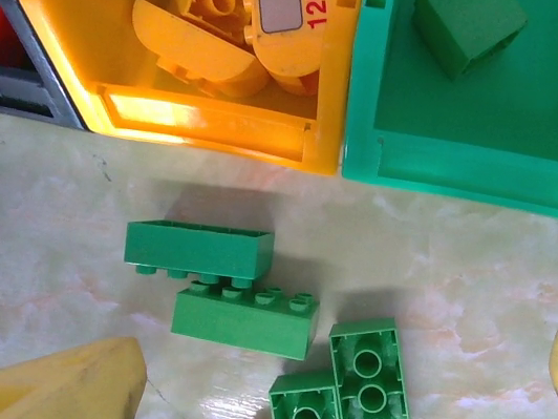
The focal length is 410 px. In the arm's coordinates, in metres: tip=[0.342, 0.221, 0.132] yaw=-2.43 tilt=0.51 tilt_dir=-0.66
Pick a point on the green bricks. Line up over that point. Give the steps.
Green bricks: pixel (243, 320)
Spot straight below the gripper: (371, 279)
Gap right in the picture: about -0.056 m
Gap up in the picture: about -0.014 m
Picture right, in the arm's axes = (cos(yaw), sin(yaw)) = (cos(-2.43), sin(-2.43)) = (-0.757, -0.653)
Picture up, in the arm's axes = (-sin(yaw), cos(yaw)) = (0.653, -0.757)
Move = gap right * picture right + gap up * picture up = -0.056 * (-0.757, -0.653) + (-0.014) * (0.653, -0.757) = (0.033, 0.047) m
Goal = tip + move = (0.342, 0.221) + (0.033, 0.047) = (0.375, 0.268) m
Distance to move = sqrt(0.033^2 + 0.047^2) = 0.057 m
Lined up already (within 0.02 m)? 0.057 >= 0.02, so no
